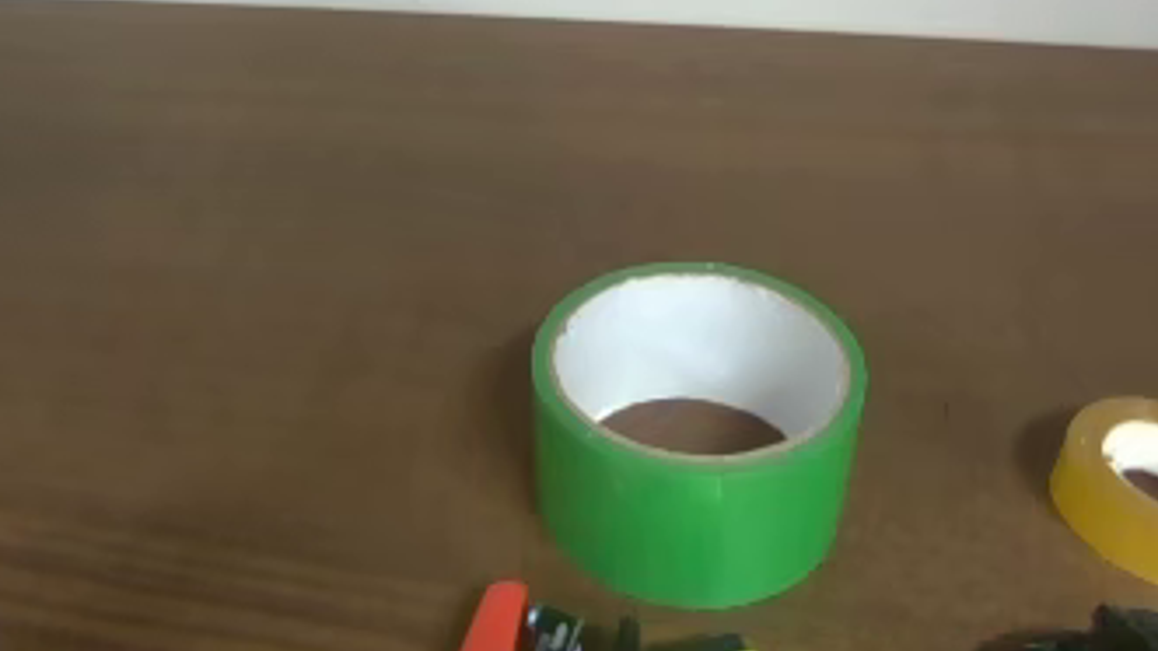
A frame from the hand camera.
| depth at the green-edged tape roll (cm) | 27.9 |
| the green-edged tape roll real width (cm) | 8.0 |
